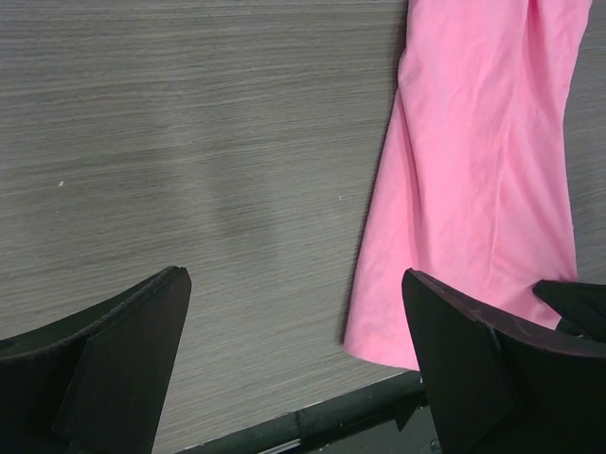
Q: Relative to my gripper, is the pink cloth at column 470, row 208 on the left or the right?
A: right
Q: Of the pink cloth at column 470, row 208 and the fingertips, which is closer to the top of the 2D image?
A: The pink cloth at column 470, row 208
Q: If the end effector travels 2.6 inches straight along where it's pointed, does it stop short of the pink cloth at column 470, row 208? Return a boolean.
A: True
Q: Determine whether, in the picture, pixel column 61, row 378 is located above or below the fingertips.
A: Below
